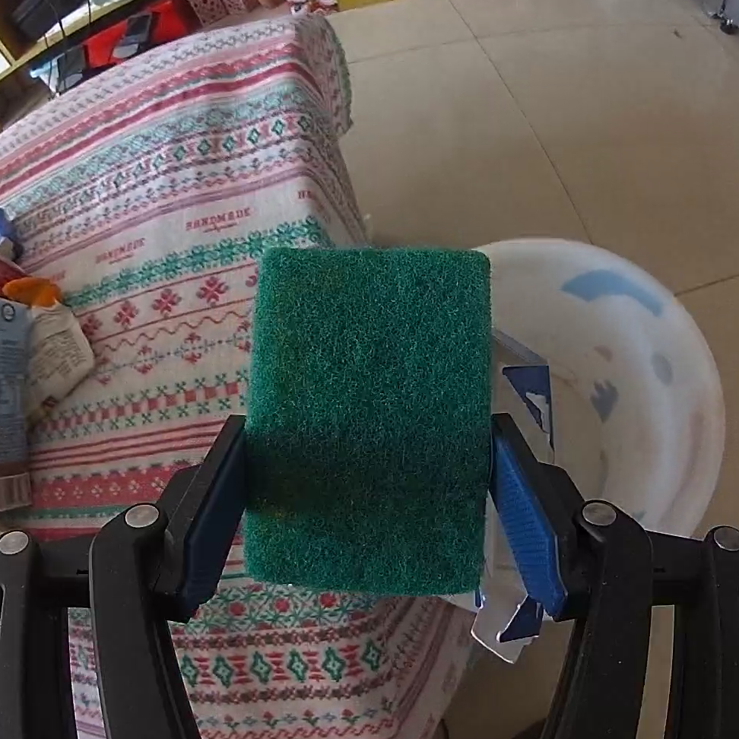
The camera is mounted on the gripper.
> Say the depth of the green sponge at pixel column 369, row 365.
10.7 cm
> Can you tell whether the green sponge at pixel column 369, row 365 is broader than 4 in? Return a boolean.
false
